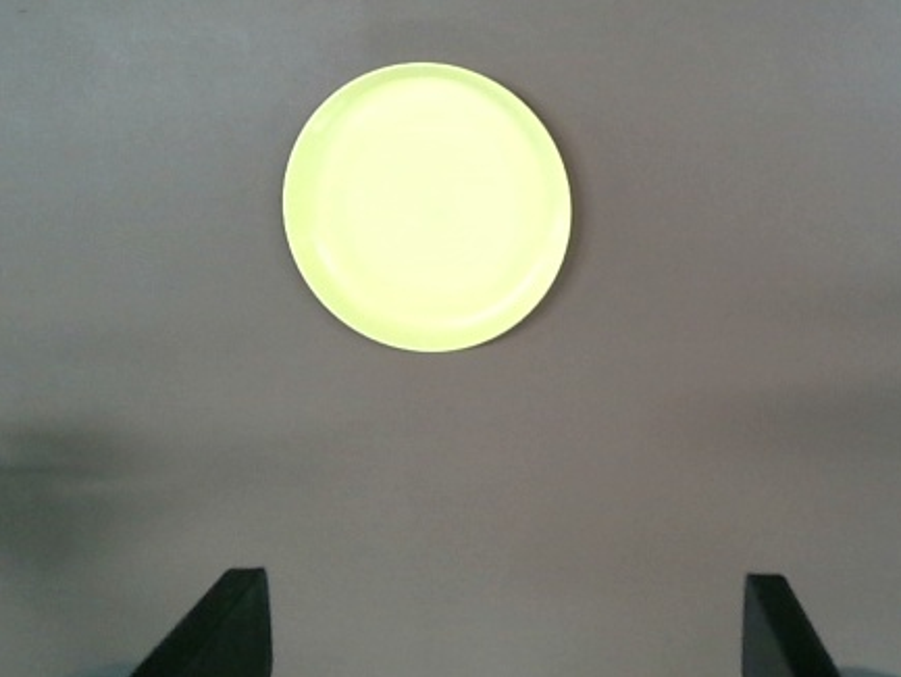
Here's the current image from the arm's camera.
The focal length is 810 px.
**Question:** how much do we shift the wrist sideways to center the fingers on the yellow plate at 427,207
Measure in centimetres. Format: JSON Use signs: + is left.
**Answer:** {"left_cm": 7.8}

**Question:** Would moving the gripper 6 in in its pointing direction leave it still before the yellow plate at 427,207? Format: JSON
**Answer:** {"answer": true}

